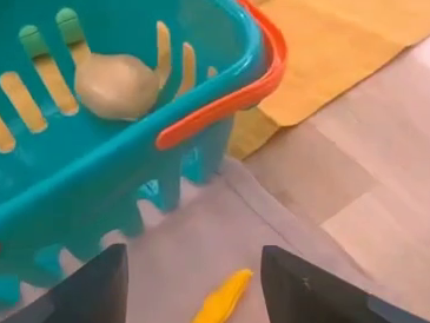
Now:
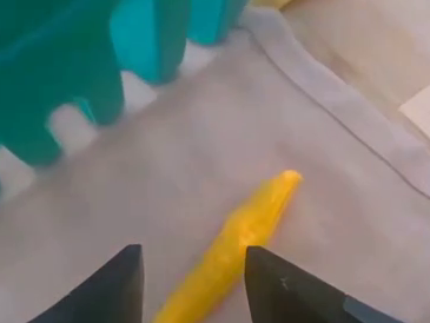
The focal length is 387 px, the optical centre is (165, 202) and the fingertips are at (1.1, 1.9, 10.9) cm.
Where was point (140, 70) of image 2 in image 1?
[154, 200]
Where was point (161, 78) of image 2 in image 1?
[168, 208]
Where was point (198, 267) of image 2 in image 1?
out of view
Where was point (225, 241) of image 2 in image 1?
[204, 314]
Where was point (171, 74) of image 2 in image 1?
[174, 206]
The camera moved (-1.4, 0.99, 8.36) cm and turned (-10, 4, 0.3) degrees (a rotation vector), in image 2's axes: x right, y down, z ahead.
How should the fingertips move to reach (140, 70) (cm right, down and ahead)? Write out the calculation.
Same point in image 1: (154, 200)
Lens distortion: small
Corrected for the turn = (154, 200) rotated by (10, -4, -0.3) degrees = (126, 132)
Shift in y = 132 - 70 = 62 px
Pixels from centre = 132 - 202 = -70 px
Depth = (focal length * move down - pixels from centre * move ahead) / shift = (387 * 0.99 - (-70) * 8.36) / 62 = (383.13 - (-585.2)) / 62 = 968.33 / 62 = 15.6 cm
Right of the camera = (x - centre x) * depth / focal length = (140 - 165) * 15.6 / 387 = -1.0 cm
Down from the camera = (y - centre y) * depth / focal length = (70 - 202) * 15.6 / 387 = -5.3 cm
Offset = (right, down, depth) - fingertips = (-1.0, -5.3, 15.6) - (1.1, 1.9, 10.9) = (-2.1, -7.2, 4.7) cm
Would closing now pinch that exact spot? no
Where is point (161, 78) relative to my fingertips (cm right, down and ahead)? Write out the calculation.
Same point in image 1: (168, 208)
Lens distortion: small
Corrected for the turn = (168, 208) rotated by (10, -4, -0.3) degrees = (141, 140)
Shift in y = 140 - 78 = 62 px
Pixels from centre = 140 - 202 = -62 px
Depth = (focal length * move down - pixels from centre * move ahead) / shift = (387 * 0.99 - (-62) * 8.36) / 62 = (383.13 - (-518.32)) / 62 = 901.45 / 62 = 14.5 cm
Right of the camera = (x - centre x) * depth / focal length = (161 - 165) * 14.5 / 387 = -0.1 cm
Down from the camera = (y - centre y) * depth / focal length = (78 - 202) * 14.5 / 387 = -4.6 cm
Offset = (right, down, depth) - fingertips = (-0.1, -4.6, 14.5) - (1.1, 1.9, 10.9) = (-1.2, -6.5, 3.6) cm
Would closing now pinch that exact spot? no
